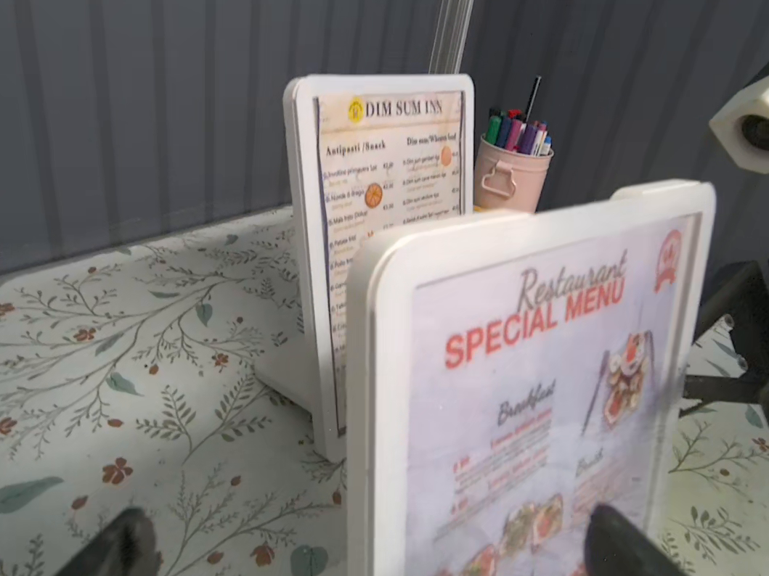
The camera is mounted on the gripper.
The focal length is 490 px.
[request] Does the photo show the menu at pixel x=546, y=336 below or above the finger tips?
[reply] above
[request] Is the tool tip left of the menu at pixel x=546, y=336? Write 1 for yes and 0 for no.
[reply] 1
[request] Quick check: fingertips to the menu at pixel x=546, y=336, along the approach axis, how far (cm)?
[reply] 5.3
